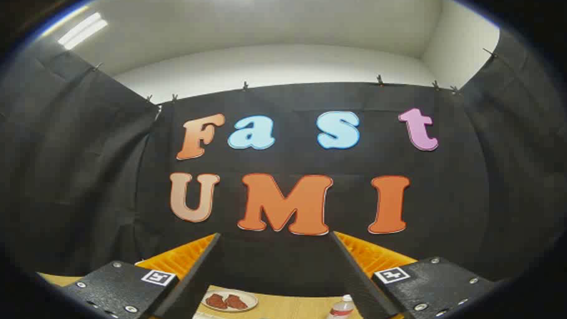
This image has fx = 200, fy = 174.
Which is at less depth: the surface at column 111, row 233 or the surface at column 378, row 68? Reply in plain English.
The surface at column 111, row 233, by the look of it.
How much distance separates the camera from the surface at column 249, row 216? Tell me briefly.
Estimated at 70.7 cm.
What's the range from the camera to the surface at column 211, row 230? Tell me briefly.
Maybe 71.6 cm.
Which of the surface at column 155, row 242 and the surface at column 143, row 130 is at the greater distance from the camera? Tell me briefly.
The surface at column 143, row 130 lies farther out.
